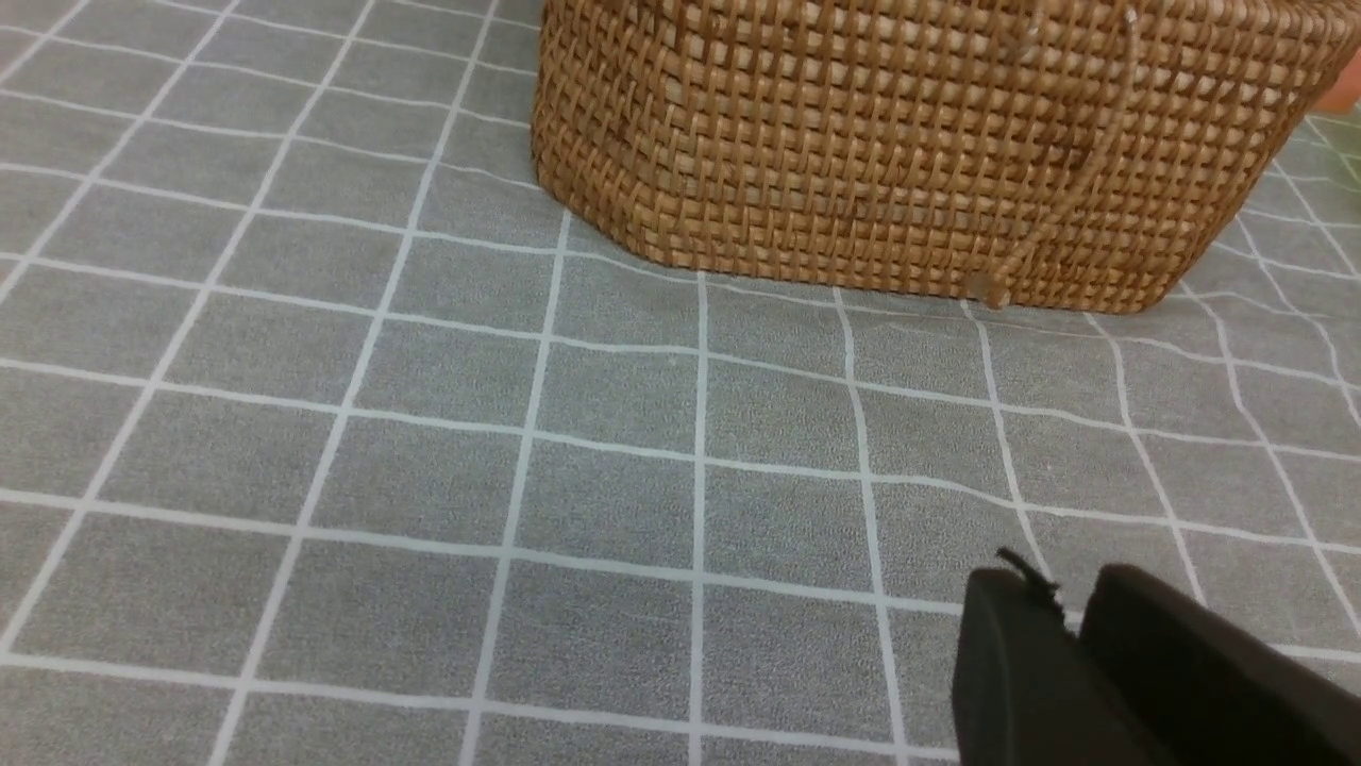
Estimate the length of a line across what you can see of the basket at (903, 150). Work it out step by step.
Actual span ~ 25.0 cm
Edge pixels: (532, 156), (1274, 156)
Apparent span = 1274 - 532 = 742 px
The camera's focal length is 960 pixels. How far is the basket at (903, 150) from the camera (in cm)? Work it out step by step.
Depth = focal length * actual span / apparent span = 960 * 25.0 / 742 = 32.3 cm
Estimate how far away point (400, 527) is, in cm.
24.1
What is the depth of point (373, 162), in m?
0.343
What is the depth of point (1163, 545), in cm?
28.6
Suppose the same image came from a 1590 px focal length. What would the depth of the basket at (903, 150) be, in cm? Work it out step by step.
Depth = focal length * actual span / apparent span = 1590 * 25.0 / 742 = 53.6 cm
